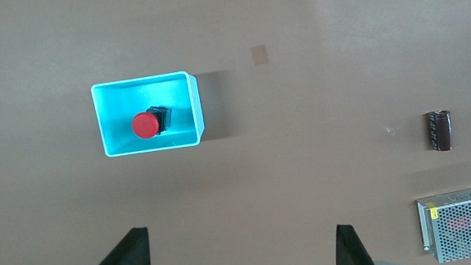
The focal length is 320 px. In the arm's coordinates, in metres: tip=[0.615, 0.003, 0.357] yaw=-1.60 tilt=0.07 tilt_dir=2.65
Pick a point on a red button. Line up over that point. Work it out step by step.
Red button: at (144, 125)
Going straight down, the gripper lands at: (266, 116)
Offset right in the picture: about -0.170 m
Offset up in the picture: about 0.003 m
Picture right, in the arm's axes = (cos(yaw), sin(yaw)) = (cos(-1.60), sin(-1.60)) = (-0.029, -1.000)
Picture up, in the arm's axes = (-sin(yaw), cos(yaw)) = (1.000, -0.029)
Move = offset right * picture right + offset up * picture up = -0.170 * (-0.029, -1.000) + 0.003 * (1.000, -0.029) = (0.008, 0.170) m
Goal = tip + move = (0.615, 0.003) + (0.008, 0.170) = (0.623, 0.173) m
Distance to move = sqrt(0.008^2 + 0.170^2) = 0.170 m
Already lined up (within 0.02 m)? 0.170 >= 0.02, so no
